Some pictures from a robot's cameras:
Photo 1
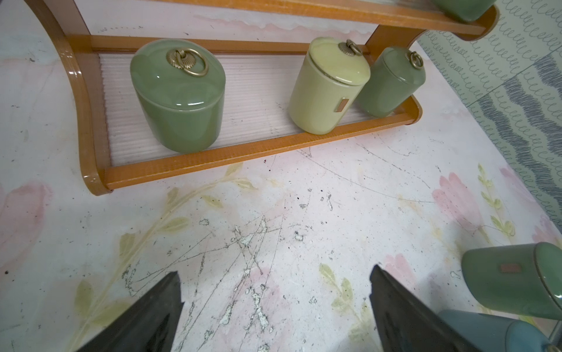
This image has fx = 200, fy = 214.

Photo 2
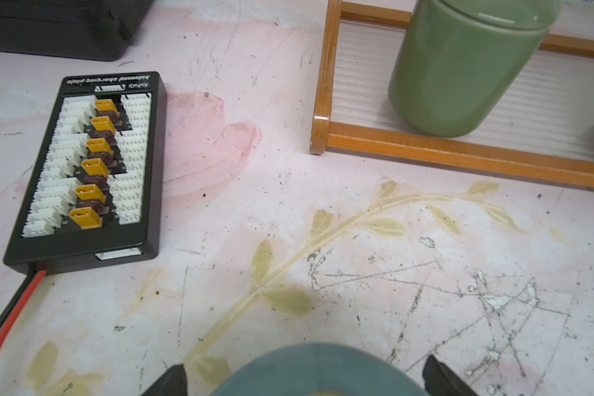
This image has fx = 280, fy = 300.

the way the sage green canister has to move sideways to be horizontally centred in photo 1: right.
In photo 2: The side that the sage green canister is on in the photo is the right.
